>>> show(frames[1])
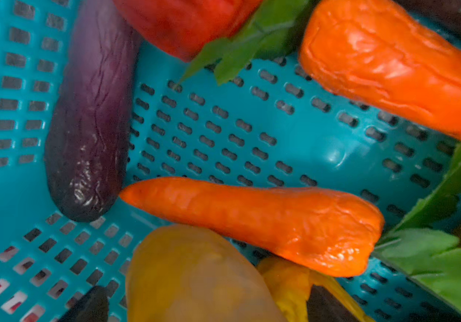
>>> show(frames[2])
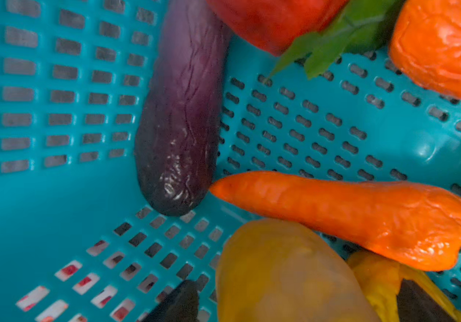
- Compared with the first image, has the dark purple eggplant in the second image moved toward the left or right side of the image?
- right
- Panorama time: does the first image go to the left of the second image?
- no
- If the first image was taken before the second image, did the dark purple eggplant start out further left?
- yes
